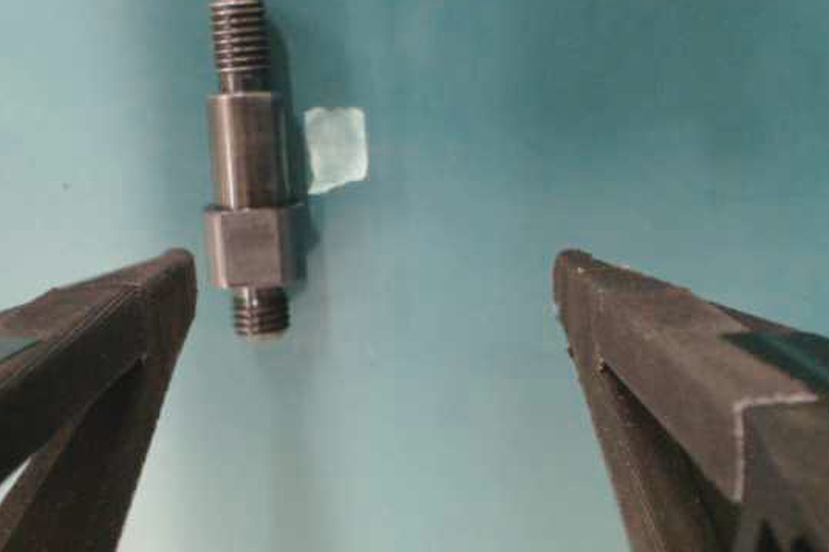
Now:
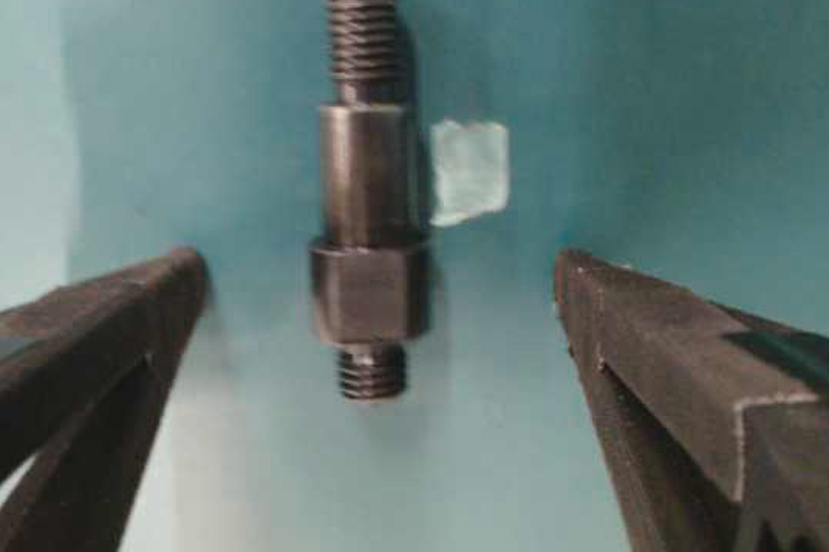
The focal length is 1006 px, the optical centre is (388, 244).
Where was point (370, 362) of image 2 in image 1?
[256, 303]
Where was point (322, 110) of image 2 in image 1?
[210, 98]
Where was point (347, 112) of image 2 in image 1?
[229, 98]
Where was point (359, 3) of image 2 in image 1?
[234, 11]
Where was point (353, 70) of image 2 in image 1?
[231, 64]
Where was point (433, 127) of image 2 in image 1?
[304, 113]
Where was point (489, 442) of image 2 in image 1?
[362, 374]
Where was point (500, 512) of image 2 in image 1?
[375, 433]
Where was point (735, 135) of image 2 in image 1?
[548, 113]
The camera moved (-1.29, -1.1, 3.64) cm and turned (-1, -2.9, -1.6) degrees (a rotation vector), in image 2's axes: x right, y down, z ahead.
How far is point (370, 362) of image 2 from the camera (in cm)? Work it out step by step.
In image 1: (256, 303)
Lens distortion: small
Without the rotation = (256, 303) rotated by (1, 2.9, 1.6) degrees = (306, 282)
Disparity in y = 282 - 362 = -80 px
Pixels from centre = 282 - 244 = 38 px
Depth = (focal length * move down - pixels from centre * move ahead) / disparity = (1006 * (-1.1) - 38 * 3.64) / (-80) = (-1106.6 - 138.32) / (-80) = -1244.92 / (-80) = 15.6 cm
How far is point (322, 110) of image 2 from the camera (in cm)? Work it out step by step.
In image 1: (210, 98)
Lens distortion: small
Without the rotation = (210, 98) rotated by (1, 2.9, 1.6) degrees = (266, 77)
Disparity in x = 266 - 322 = -56 px
Pixels from centre = 266 - 388 = -122 px
Depth = (focal length * move right - pixels from centre * move ahead) / disparity = (1006 * (-1.29) - (-122) * 3.64) / (-56) = (-1297.74 - (-444.08)) / (-56) = -853.66 / (-56) = 15.2 cm
